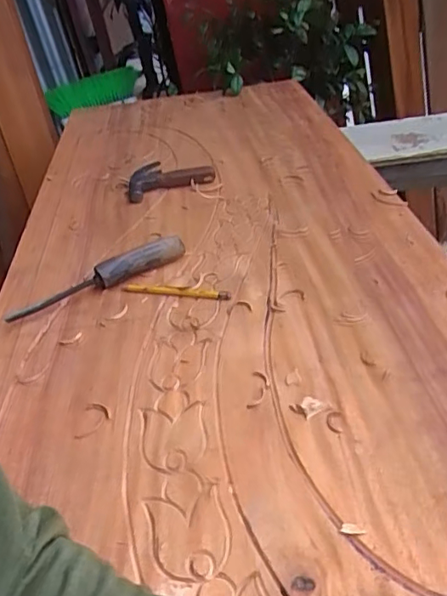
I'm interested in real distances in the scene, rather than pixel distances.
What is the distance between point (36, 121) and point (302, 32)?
0.748 meters

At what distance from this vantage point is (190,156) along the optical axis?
1.047m

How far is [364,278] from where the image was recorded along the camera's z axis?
670 mm

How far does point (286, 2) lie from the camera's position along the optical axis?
49.29 inches

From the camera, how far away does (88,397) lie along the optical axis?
0.549m

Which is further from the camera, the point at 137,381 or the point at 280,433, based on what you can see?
the point at 137,381

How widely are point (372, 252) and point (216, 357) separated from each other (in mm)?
269

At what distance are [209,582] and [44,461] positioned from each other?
197mm

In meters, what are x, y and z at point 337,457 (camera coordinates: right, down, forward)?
(0.100, 0.139, 0.467)

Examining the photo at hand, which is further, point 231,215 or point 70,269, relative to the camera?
point 231,215

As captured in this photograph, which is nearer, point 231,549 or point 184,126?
point 231,549

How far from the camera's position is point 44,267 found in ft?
2.463

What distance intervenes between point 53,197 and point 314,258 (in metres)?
0.489

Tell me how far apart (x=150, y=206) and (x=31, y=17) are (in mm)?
1080

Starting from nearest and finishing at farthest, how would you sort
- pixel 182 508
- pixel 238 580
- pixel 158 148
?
pixel 238 580 → pixel 182 508 → pixel 158 148

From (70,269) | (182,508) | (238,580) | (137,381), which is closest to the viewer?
(238,580)

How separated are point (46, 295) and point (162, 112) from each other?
0.654 m

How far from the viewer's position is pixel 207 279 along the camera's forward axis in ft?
2.267

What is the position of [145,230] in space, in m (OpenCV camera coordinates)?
(-0.119, -0.103, 0.821)

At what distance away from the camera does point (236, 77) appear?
1257 millimetres

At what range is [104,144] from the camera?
1157 millimetres

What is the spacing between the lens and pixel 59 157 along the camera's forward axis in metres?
1.054

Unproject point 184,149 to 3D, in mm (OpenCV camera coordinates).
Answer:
(-77, -298, 1069)
